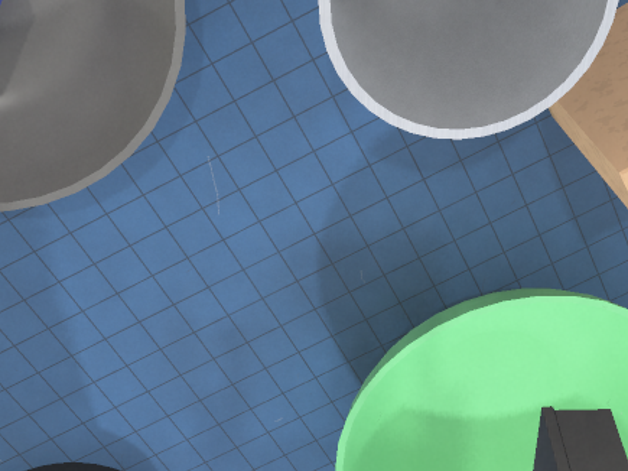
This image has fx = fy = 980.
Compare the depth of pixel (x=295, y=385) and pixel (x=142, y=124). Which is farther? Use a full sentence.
Of the pair pixel (x=295, y=385) and pixel (x=142, y=124), the one farther out is pixel (x=295, y=385).

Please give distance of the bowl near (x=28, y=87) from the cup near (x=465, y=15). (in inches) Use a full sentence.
The distance from the bowl near (x=28, y=87) to the cup near (x=465, y=15) is 5.9 inches.

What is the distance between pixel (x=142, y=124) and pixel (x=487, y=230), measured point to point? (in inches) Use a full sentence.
Measured point to point, pixel (x=142, y=124) and pixel (x=487, y=230) are 5.9 inches apart.

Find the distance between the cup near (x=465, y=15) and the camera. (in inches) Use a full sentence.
The camera sees the cup near (x=465, y=15) at a depth of 12.6 inches.

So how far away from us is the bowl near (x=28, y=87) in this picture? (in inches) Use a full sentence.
The bowl near (x=28, y=87) is at a depth of 13.3 inches.

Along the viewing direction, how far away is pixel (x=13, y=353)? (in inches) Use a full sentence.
The estimated depth of pixel (x=13, y=353) from the camera is 15.7 inches.

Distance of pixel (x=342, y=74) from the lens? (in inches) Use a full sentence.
Pixel (x=342, y=74) is at a depth of 10.3 inches.

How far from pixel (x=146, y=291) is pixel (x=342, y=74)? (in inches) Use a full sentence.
A string stretched from pixel (x=342, y=74) to pixel (x=146, y=291) would measure 6.4 inches.

